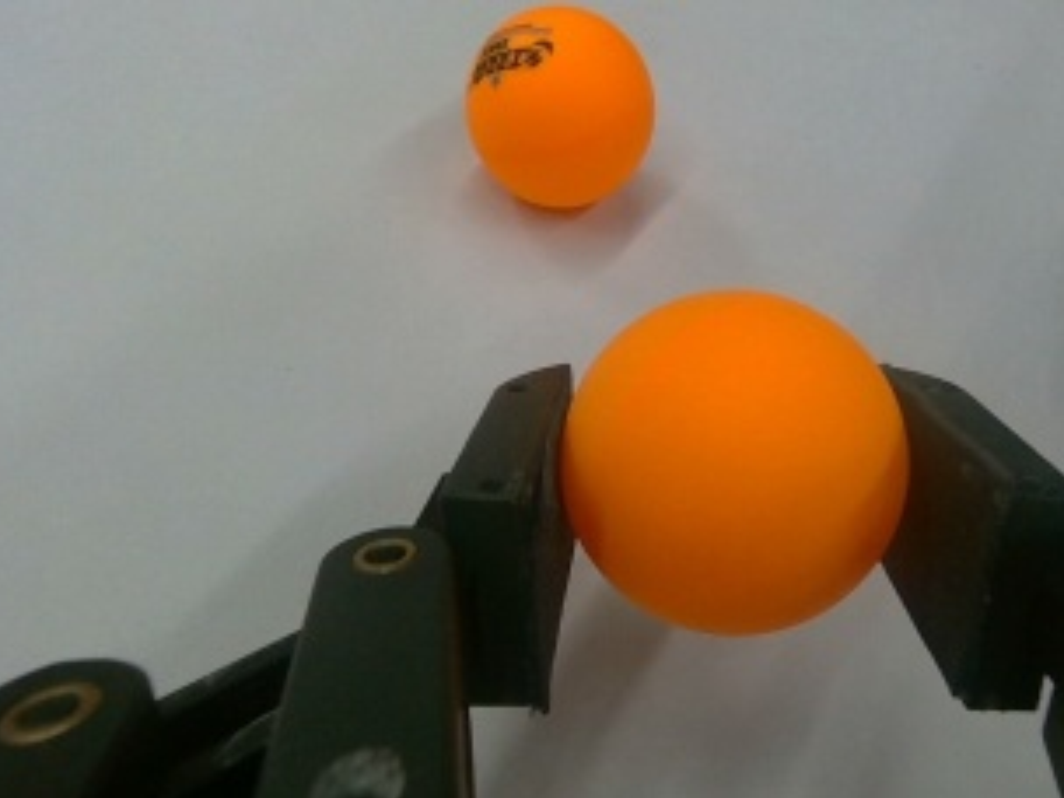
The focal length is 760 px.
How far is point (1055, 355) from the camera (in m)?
0.174
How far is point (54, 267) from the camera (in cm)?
14.7
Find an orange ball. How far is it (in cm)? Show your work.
Position in the image: (733, 435)
Edge pixels: (614, 341), (856, 583)
Size in pixels = √((856 − 614)² + (583 − 341)²) = 342 px
Physical size ≈ 4.0 cm
Distance from the camera = focal length × physical size / size in pixels = 760 × 4.0 / 342 = 8.9 cm
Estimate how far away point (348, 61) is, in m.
0.190
